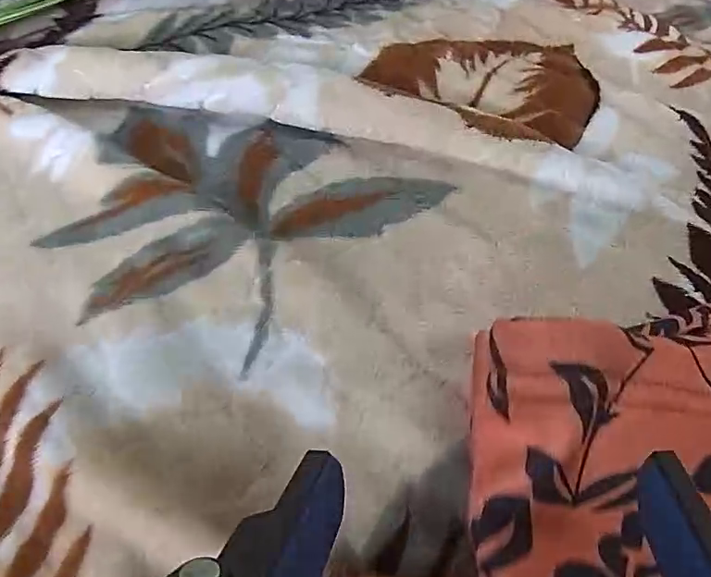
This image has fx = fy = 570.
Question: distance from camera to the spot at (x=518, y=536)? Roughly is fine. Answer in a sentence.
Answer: The range from the camera to the spot at (x=518, y=536) is 12 cm.

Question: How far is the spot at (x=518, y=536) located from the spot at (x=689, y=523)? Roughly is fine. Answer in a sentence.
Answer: The vector from the spot at (x=518, y=536) to the spot at (x=689, y=523) has a length of 5 cm.

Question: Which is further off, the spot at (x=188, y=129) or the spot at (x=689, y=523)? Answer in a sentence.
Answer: Comparing the spot at (x=188, y=129) with the spot at (x=689, y=523), the object at greater depth is the spot at (x=188, y=129).

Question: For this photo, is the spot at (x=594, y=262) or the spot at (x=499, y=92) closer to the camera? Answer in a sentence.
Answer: From the camera's viewpoint, the closer of the spot at (x=594, y=262) and the spot at (x=499, y=92) is the spot at (x=594, y=262).

